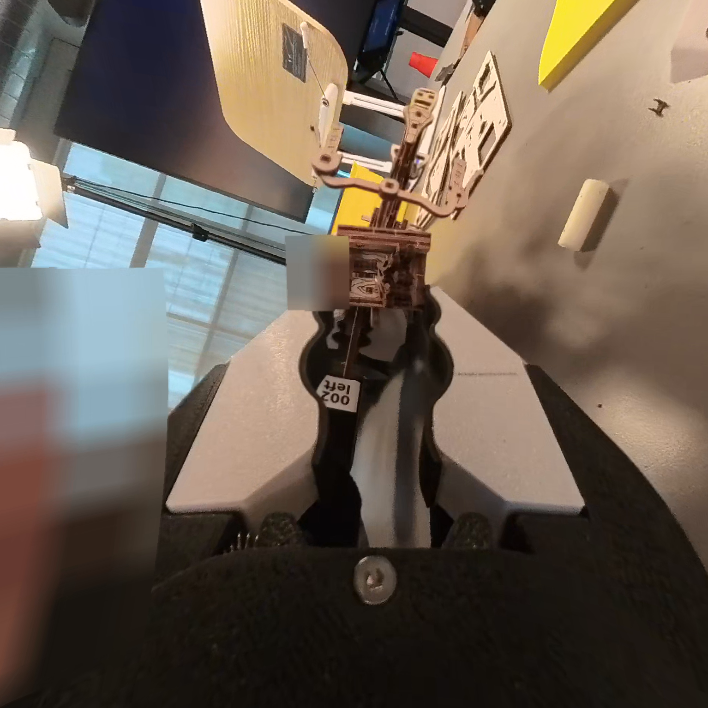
> Could you figure out which of the surface at (x=468, y=165) and the grey table located at (x=654, y=334) is farther away?
the surface at (x=468, y=165)
> The grey table located at (x=654, y=334) and the surface at (x=111, y=99): distance? Use cm.
about 190.2 cm
> What is the depth value of the surface at (x=266, y=280)? Use cm.
about 298.1 cm
> What's the distance from my viewpoint to the surface at (x=189, y=490)? Use cm.
about 7.0 cm
> Out of the surface at (x=630, y=105) and the surface at (x=527, y=66), which is closer in?
the surface at (x=630, y=105)
> I'd like the distance from the camera to the surface at (x=111, y=99). Use cm.
about 139.7 cm
